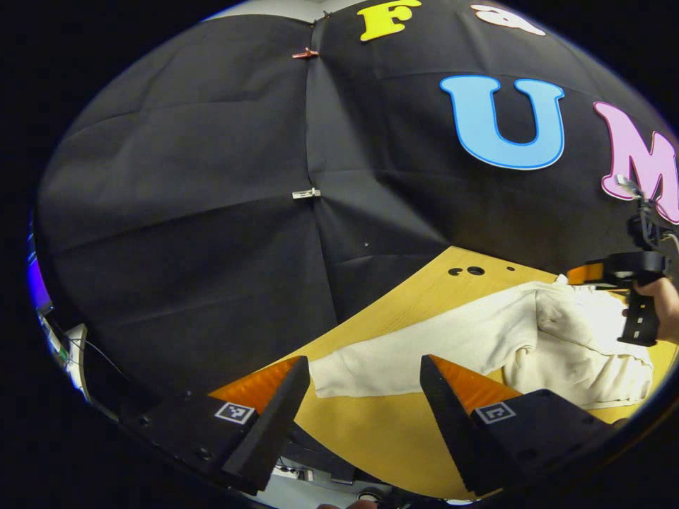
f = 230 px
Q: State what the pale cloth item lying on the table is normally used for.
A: It looks like a piece of clothing, which is normally worn on the body.
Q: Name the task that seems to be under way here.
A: Folding or arranging a garment
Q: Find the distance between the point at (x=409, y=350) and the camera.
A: The depth is 353 mm.
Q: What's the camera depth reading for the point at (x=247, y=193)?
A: Approximately 615 mm.
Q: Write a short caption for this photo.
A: Grippers with orange tips work over a cream garment on a wooden table, in front of a black backdrop with colourful letters.
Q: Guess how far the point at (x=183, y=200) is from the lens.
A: That's 509 mm.
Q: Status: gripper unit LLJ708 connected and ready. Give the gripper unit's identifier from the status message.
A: The gripper unit's identifier is LLJ708.
